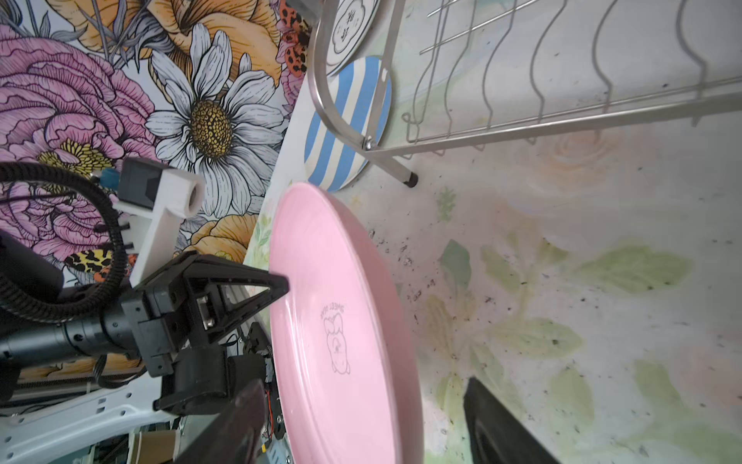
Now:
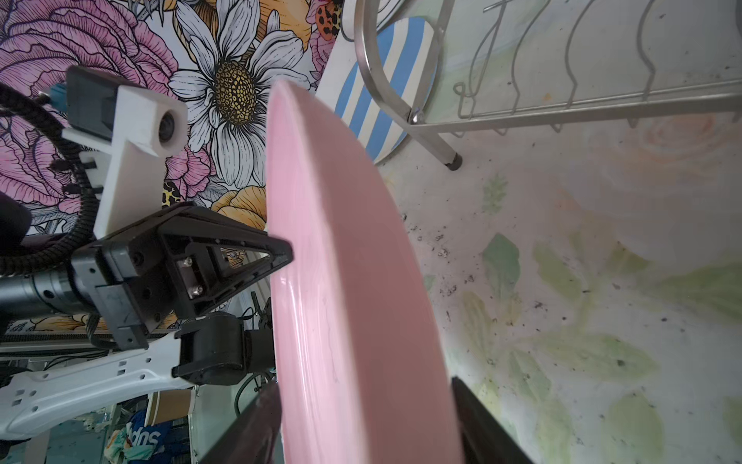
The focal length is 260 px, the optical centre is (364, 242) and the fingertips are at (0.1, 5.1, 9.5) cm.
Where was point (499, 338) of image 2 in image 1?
[459, 334]
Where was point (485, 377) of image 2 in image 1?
[451, 371]
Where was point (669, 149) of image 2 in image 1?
[572, 158]
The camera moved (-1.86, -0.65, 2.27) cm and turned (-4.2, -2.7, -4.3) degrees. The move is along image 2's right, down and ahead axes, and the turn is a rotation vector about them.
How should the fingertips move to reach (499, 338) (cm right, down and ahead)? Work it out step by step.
In image 1: (459, 334)
Lens distortion: small
Without the rotation = (459, 334) rotated by (4.2, 2.7, 4.3) degrees = (464, 322)
Disparity in x = 464 − 499 = -35 px
Pixels from centre = 464 − 364 = 100 px
Depth = (focal length × move right − pixels from centre × move ahead) / disparity = (260 × (-1.86) − 100 × 2.27) / (-35) = (-483.6 − 227) / (-35) = -710.6 / (-35) = 20.3 cm
Right of the camera ≈ 10.6 cm
Down from the camera ≈ 7.0 cm
Offset = (right, down, depth) − fingertips = (10.6, 7.0, 20.3) − (0.1, 5.1, 9.5) = (10.5, 1.9, 10.8) cm
Would closing now pinch that exact spot? no
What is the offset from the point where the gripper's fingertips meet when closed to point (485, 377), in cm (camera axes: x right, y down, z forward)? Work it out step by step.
In image 1: (451, 371)
Lens distortion: small
Without the rotation = (451, 371) rotated by (4.2, 2.7, 4.3) degrees = (453, 356)
Disparity in x = 453 − 485 = -32 px
Pixels from centre = 453 − 364 = 89 px
Depth = (focal length × move right − pixels from centre × move ahead) / disparity = (260 × (-1.86) − 89 × 2.27) / (-32) = (-483.6 − 202.03) / (-32) = -685.63 / (-32) = 21.4 cm
Right of the camera ≈ 10.1 cm
Down from the camera ≈ 10.3 cm
Offset = (right, down, depth) − fingertips = (10.1, 10.3, 21.4) − (0.1, 5.1, 9.5) = (10.0, 5.2, 11.9) cm
Would closing now pinch that exact spot? no
